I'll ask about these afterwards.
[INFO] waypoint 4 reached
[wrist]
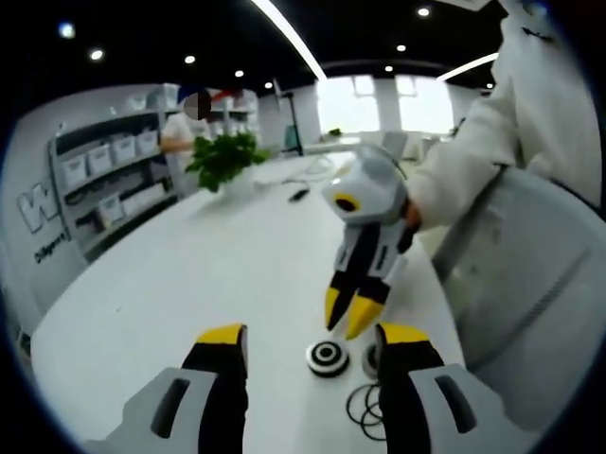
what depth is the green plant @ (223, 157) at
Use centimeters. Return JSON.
{"estimate_cm": 67.6}
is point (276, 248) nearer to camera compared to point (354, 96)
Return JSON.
{"estimate": true}
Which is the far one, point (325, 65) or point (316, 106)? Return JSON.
{"estimate": "point (316, 106)"}
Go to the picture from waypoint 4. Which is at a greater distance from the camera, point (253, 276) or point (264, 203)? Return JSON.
{"estimate": "point (264, 203)"}
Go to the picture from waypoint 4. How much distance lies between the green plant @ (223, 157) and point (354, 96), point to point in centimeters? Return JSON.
{"estimate_cm": 474.3}
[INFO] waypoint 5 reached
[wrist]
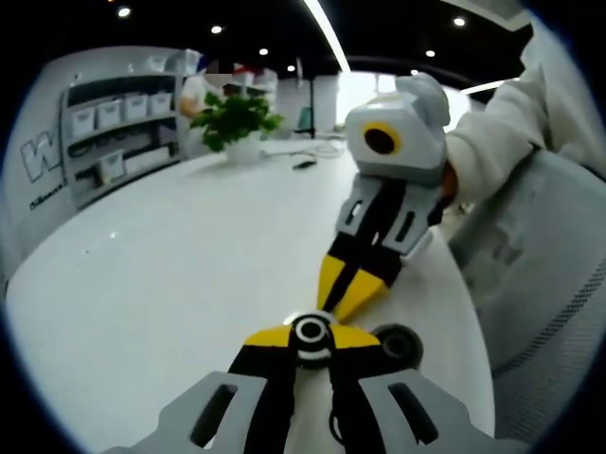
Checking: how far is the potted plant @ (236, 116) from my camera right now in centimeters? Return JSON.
{"estimate_cm": 59.7}
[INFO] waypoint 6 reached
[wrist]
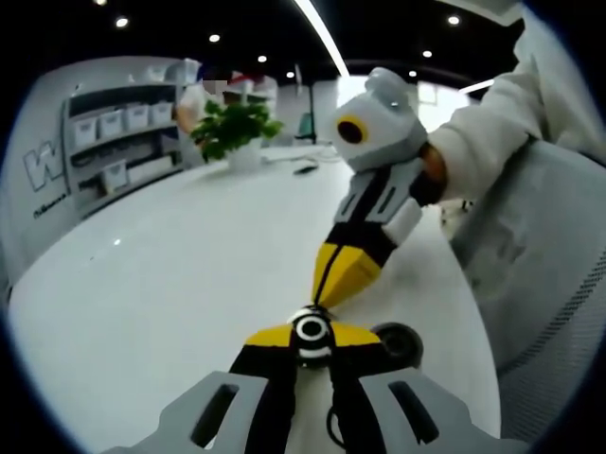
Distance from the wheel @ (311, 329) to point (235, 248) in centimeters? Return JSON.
{"estimate_cm": 16.4}
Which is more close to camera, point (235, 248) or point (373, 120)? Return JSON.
{"estimate": "point (373, 120)"}
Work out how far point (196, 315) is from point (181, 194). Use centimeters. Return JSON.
{"estimate_cm": 52.7}
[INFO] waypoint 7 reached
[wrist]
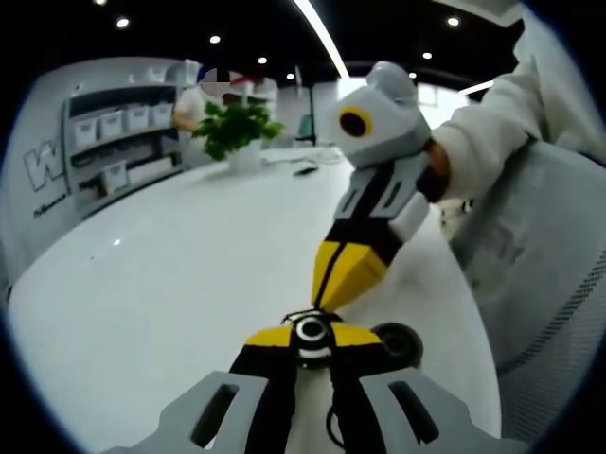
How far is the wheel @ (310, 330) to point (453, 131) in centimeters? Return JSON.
{"estimate_cm": 22.9}
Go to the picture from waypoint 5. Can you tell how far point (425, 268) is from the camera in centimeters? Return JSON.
{"estimate_cm": 19.7}
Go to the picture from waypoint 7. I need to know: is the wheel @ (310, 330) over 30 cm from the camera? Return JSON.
{"estimate": false}
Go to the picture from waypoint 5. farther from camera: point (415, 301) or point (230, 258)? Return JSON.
{"estimate": "point (230, 258)"}
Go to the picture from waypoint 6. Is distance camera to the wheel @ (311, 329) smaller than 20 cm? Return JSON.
{"estimate": true}
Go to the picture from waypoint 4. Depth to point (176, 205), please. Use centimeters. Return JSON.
{"estimate_cm": 100.2}
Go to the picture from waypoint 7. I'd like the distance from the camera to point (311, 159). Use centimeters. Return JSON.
{"estimate_cm": 91.3}
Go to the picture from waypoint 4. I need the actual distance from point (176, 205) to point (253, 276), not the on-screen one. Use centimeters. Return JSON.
{"estimate_cm": 98.2}
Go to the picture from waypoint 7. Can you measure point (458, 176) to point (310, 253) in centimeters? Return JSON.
{"estimate_cm": 18.2}
